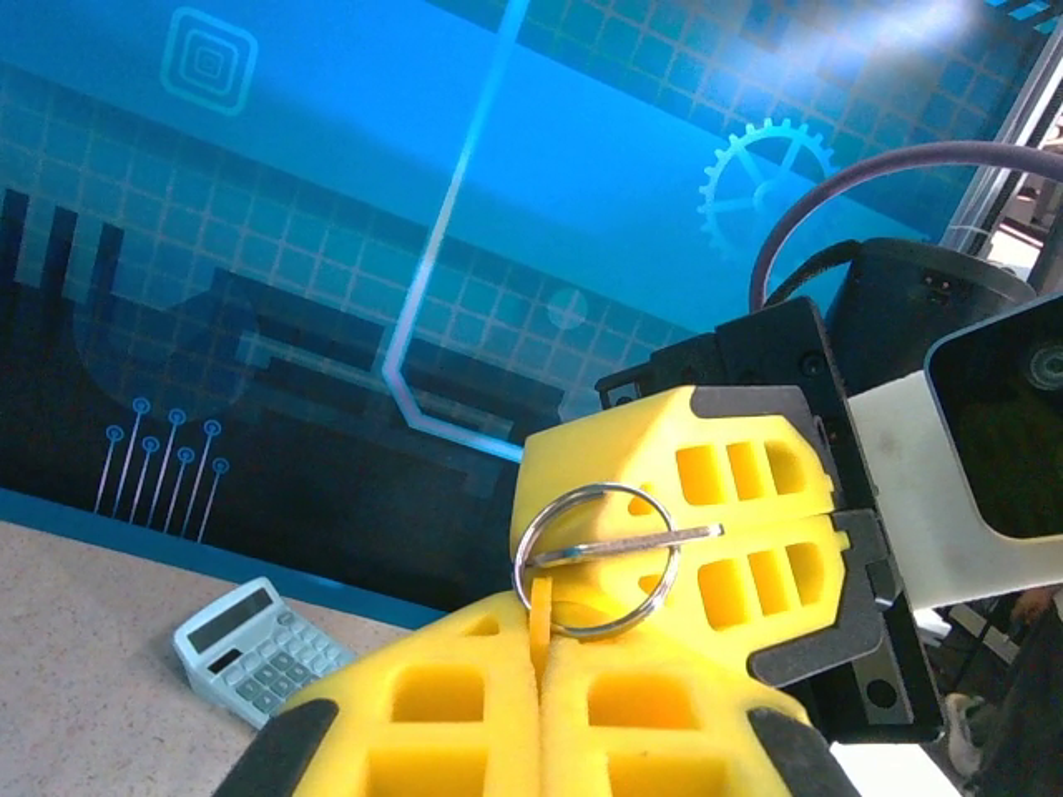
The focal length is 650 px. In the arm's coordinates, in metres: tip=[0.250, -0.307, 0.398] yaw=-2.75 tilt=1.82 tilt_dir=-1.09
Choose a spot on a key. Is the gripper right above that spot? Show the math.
Key: at (640, 543)
Spot straight below the gripper: (540, 635)
Error right in the picture: about 0.008 m
Error up in the picture: about -0.002 m
Picture right, in the arm's axes = (cos(yaw), sin(yaw)) = (cos(-2.75), sin(-2.75)) = (-0.924, -0.382)
Picture up, in the arm's axes = (-sin(yaw), cos(yaw)) = (0.382, -0.924)
Move = error right * picture right + error up * picture up = 0.008 * (-0.924, -0.382) + (-0.002) * (0.382, -0.924) = (-0.008, -0.001) m
New position = tip + move = (0.250, -0.307) + (-0.008, -0.001) = (0.242, -0.308) m
Distance to move = sqrt((-0.008)^2 + (-0.001)^2) = 0.008 m
Lined up (within 0.02 m)? 0.008 < 0.02, so yes
